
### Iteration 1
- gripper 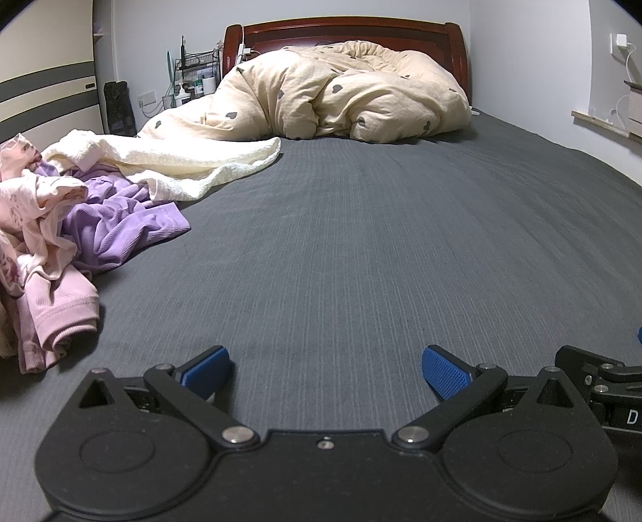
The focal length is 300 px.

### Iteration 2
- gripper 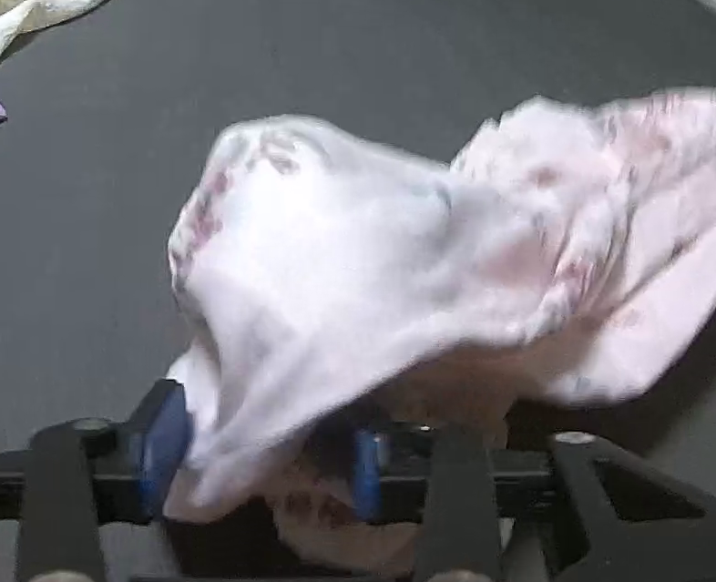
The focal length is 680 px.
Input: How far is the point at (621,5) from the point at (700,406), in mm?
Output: 644 mm.
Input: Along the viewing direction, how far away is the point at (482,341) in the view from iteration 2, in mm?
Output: 131 mm.
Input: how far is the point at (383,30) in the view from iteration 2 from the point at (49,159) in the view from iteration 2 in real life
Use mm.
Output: 291 mm.
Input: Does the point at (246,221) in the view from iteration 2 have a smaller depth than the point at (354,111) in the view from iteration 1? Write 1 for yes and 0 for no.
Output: 1
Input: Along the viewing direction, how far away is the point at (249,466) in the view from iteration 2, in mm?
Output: 121 mm.
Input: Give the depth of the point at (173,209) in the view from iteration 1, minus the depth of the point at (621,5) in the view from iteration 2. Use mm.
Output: -441 mm.
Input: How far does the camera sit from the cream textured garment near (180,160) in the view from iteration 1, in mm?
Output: 356 mm.
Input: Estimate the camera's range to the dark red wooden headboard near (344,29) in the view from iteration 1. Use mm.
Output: 1297 mm.
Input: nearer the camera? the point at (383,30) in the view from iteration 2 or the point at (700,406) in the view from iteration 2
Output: The point at (700,406) in the view from iteration 2.
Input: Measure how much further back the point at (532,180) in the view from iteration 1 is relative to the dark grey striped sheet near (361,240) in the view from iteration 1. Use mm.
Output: 157 mm.
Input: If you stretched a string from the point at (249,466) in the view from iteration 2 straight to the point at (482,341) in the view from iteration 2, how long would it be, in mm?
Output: 50 mm.
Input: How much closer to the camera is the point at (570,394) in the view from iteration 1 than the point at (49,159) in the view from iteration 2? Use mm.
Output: 220 mm.
